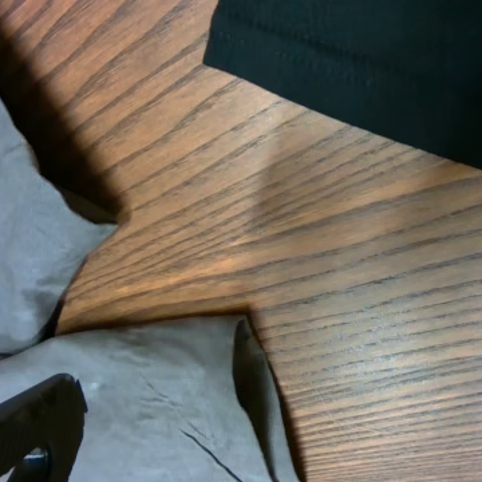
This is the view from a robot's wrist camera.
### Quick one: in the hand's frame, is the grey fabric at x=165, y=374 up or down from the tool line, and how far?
down by 6.7 centimeters

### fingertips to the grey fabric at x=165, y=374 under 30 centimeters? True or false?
true

